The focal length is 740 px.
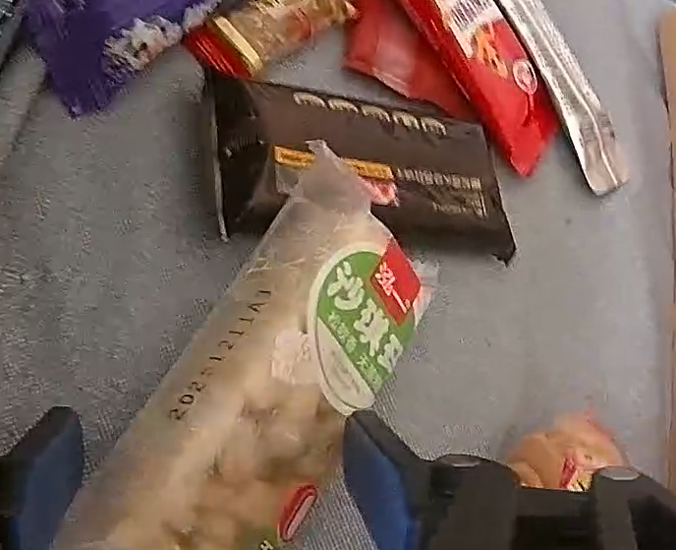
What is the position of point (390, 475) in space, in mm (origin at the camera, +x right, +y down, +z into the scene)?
(8, 30, 107)

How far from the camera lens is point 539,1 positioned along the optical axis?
0.335 meters

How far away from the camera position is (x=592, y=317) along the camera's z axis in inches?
11.04

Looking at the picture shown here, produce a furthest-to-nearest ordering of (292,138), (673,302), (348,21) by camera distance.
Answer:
(673,302), (348,21), (292,138)

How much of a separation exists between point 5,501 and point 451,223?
0.584ft

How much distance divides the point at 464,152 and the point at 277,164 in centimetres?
7.8

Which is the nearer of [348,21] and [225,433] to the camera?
[225,433]

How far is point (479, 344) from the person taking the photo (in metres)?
0.246

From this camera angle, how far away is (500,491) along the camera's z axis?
0.095 m

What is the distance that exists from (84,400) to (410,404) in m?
0.100

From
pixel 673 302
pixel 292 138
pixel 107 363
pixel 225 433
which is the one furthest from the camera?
pixel 673 302

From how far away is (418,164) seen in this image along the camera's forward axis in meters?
0.238

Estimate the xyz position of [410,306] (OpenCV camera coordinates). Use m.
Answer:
(0.020, 0.008, 0.196)

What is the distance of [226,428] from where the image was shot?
153 millimetres

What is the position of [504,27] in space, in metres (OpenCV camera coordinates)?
(0.075, -0.106, 0.300)

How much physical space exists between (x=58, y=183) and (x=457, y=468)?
13.8cm

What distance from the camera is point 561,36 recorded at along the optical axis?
1.079 feet

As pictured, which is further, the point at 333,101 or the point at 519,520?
the point at 333,101

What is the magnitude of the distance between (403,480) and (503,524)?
2.0 centimetres

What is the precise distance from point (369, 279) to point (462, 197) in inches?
2.84

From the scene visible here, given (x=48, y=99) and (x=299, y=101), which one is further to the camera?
(x=299, y=101)

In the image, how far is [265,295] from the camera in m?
0.170

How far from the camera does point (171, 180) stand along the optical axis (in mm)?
205
